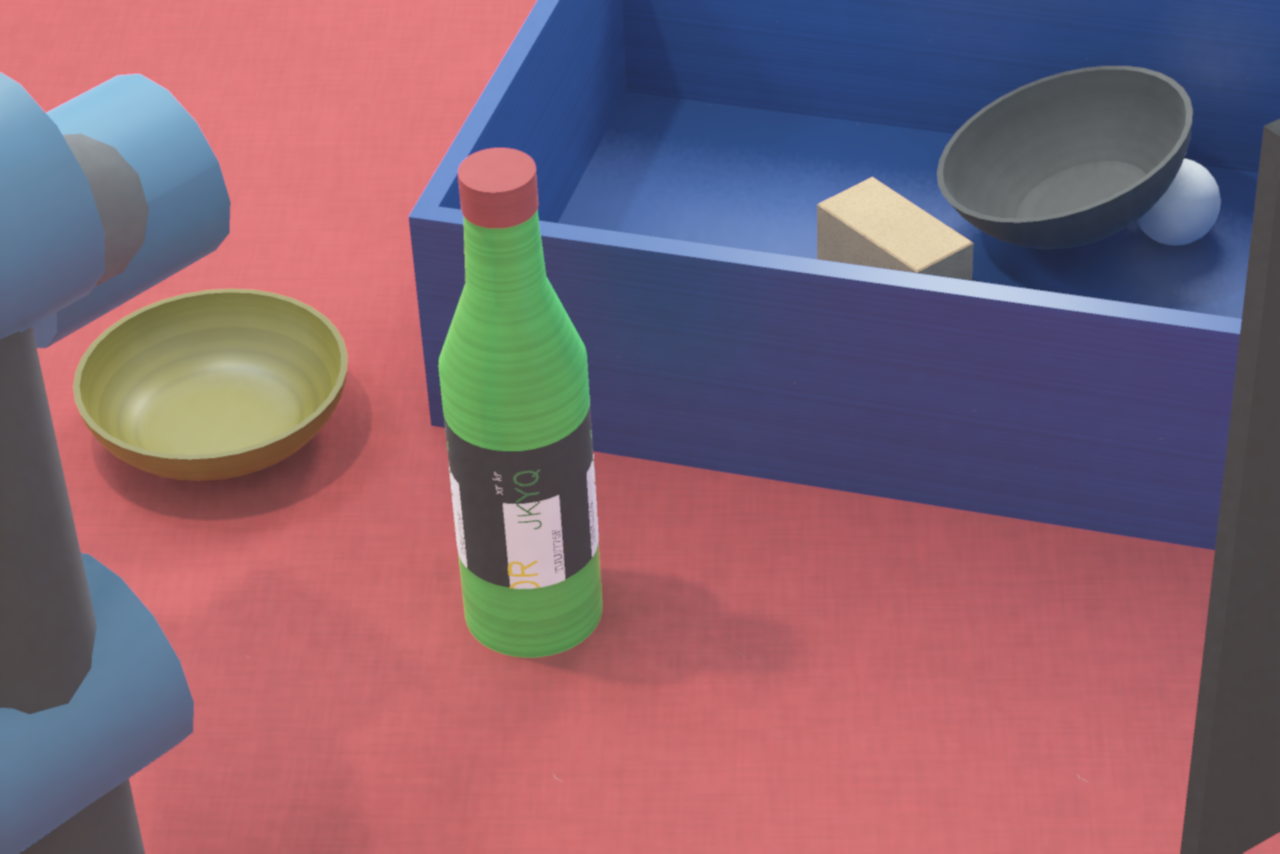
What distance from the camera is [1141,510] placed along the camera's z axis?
1.285m

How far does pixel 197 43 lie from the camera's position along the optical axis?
1644 millimetres

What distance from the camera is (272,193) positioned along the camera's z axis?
1.527 m

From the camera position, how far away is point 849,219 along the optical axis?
140.5 cm

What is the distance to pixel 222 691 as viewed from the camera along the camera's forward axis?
1243 millimetres

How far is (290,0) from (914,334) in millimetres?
562

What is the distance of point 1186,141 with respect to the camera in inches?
54.67

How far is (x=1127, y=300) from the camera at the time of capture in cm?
142.4

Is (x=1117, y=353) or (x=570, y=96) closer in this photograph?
(x=1117, y=353)

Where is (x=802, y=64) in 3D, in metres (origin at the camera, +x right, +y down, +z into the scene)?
(0.085, -0.190, 1.540)

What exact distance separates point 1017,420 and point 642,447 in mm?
178

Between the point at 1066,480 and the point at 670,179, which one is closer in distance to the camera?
the point at 1066,480

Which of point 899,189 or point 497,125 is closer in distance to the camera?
point 497,125

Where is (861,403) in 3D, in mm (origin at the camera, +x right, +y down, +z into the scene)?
(98, -10, 1292)

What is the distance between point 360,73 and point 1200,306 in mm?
487

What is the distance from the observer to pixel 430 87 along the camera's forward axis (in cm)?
160.0

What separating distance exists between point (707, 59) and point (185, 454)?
1.236 ft

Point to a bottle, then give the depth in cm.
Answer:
(518, 427), 117.1 cm

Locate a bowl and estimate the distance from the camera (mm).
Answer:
(212, 383), 1400 mm
